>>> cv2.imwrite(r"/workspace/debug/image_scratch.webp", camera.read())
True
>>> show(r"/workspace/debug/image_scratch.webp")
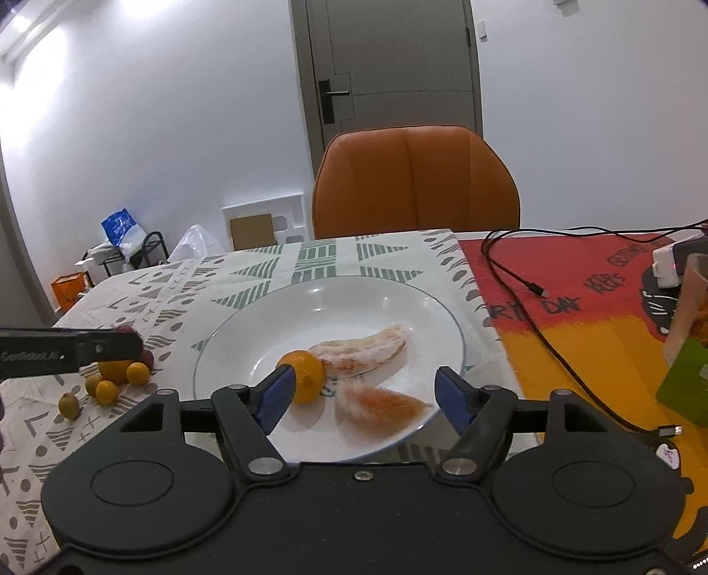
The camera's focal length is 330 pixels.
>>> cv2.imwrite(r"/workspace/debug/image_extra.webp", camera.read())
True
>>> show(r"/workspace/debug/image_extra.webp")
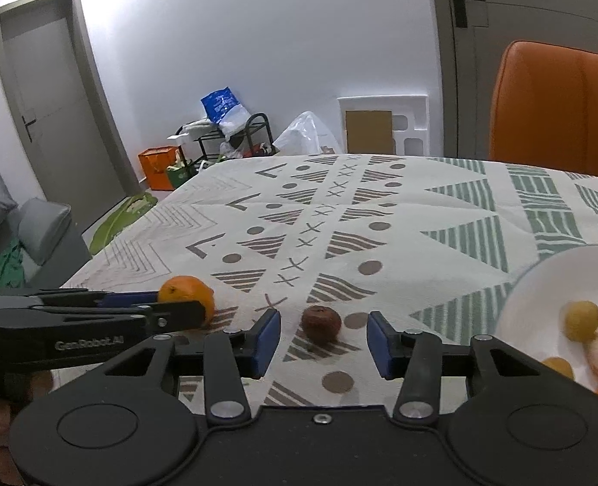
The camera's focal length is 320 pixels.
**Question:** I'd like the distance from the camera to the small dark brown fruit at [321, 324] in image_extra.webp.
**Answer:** 196 mm

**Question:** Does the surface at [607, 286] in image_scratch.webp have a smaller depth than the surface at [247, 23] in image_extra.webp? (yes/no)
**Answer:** yes

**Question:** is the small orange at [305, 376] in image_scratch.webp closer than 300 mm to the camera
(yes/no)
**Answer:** yes

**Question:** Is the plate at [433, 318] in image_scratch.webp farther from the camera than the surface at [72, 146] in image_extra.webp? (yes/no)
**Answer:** no

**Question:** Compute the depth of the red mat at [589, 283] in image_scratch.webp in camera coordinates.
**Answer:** 347 mm

